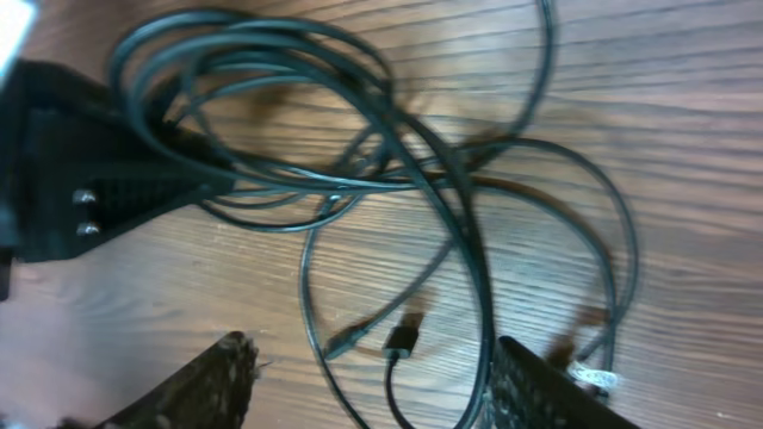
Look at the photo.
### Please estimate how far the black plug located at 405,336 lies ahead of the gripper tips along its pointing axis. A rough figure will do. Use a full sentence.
Moving straight along its axis, the tool tip reaches the level of the black plug located at 405,336 after 102 mm.

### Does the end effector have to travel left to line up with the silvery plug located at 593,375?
no

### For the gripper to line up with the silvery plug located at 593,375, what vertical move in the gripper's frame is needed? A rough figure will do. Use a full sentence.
In the eye-in-hand camera, the up/down gap between the gripper's aim and the silvery plug located at 593,375 is 81 mm down.

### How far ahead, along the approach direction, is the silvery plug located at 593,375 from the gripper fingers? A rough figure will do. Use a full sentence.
The remaining forward travel before the fingers are even with the silvery plug located at 593,375 is 68 mm.

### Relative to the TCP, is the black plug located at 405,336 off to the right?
yes

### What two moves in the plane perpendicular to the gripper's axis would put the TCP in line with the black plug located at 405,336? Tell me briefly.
It's 16 mm right and 87 mm down.

